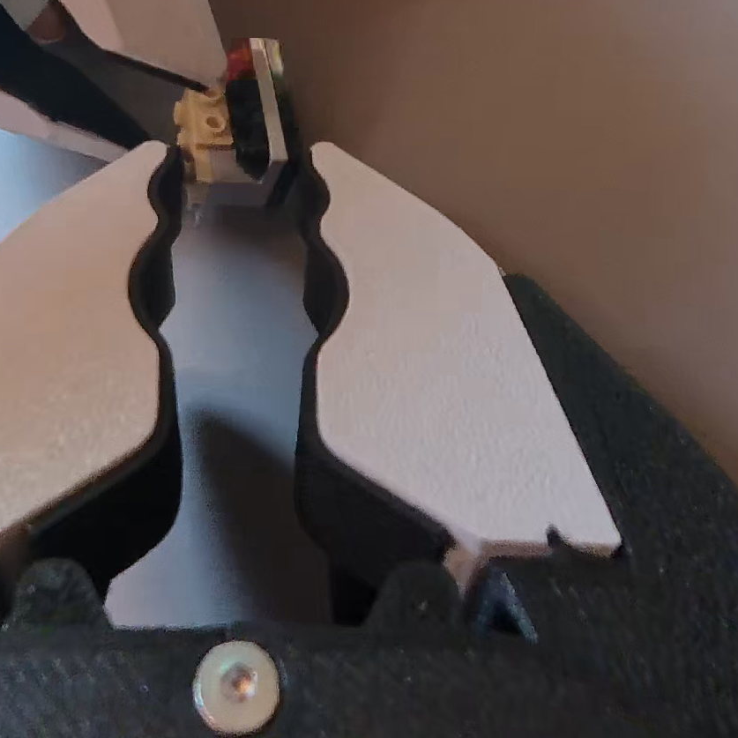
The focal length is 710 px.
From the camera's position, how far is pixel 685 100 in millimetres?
150

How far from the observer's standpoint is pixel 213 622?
145 mm

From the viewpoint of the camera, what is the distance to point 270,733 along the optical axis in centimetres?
5.5

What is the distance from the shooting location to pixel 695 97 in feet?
0.492
